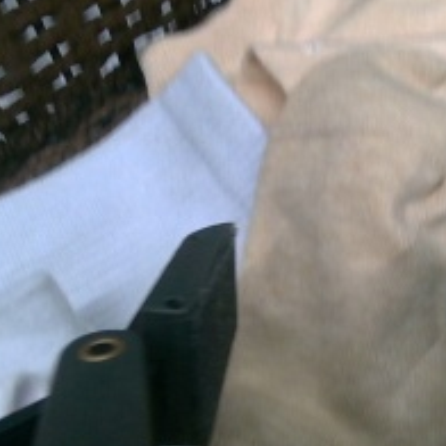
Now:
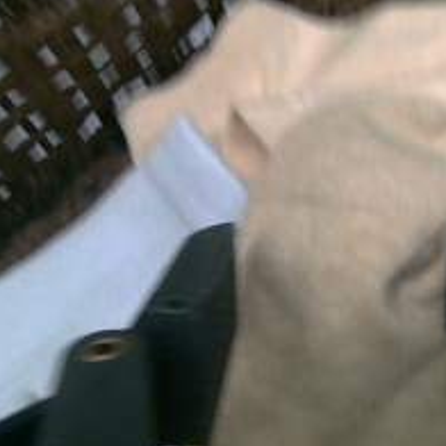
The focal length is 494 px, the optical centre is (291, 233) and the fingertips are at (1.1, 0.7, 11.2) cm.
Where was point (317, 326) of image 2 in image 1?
[330, 239]
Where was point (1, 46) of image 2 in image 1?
out of view
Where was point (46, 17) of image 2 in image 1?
out of view
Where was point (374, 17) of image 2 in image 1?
out of view
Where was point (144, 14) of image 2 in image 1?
out of view
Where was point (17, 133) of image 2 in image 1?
[44, 58]
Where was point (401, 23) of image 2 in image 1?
out of view
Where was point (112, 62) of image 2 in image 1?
[137, 3]
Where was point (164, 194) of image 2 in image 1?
[178, 122]
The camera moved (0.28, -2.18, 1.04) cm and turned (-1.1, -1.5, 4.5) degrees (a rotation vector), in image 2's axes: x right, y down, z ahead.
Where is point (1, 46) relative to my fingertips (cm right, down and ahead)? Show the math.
In image 1: out of view, so can't triangulate
Depth by eye: about 11.9 cm
Right of the camera = (x - centre x) * depth / focal length = (1 - 291) * 11.9 / 494 = -7.0 cm
Down from the camera = (y - centre y) * depth / focal length = (46 - 233) * 11.9 / 494 = -4.5 cm
From the fingertips = (right, down, depth) - fingertips = (-7.0, -4.5, 11.9) - (1.1, 0.7, 11.2) = (-8.1, -5.2, 0.7) cm
Would closing now pinch that exact spot? no
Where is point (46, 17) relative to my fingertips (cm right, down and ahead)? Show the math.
In image 1: out of view, so can't triangulate
Depth by eye: about 12.3 cm
Right of the camera = (x - centre x) * depth / focal length = (46 - 291) * 12.3 / 494 = -6.1 cm
Down from the camera = (y - centre y) * depth / focal length = (17 - 233) * 12.3 / 494 = -5.4 cm
From the fingertips = (right, down, depth) - fingertips = (-6.1, -5.4, 12.3) - (1.1, 0.7, 11.2) = (-7.2, -6.1, 1.1) cm
Would closing now pinch that exact spot? no
